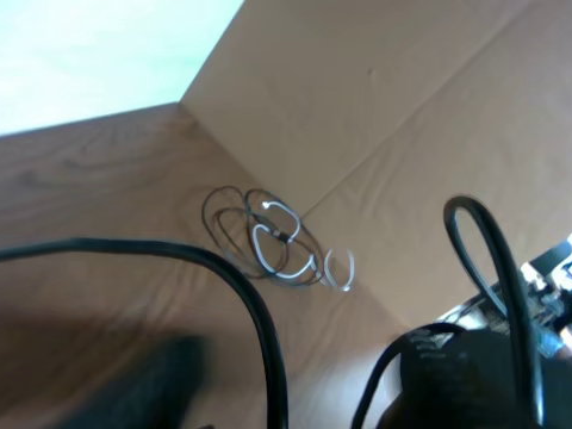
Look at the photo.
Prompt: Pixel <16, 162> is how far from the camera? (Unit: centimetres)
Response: 55.0

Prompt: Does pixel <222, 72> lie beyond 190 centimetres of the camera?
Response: no

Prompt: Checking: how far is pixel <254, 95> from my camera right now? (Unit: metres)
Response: 0.885

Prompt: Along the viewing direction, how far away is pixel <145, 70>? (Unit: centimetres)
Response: 72.9

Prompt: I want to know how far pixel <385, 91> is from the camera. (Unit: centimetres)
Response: 77.7

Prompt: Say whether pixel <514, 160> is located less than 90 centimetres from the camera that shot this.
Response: yes

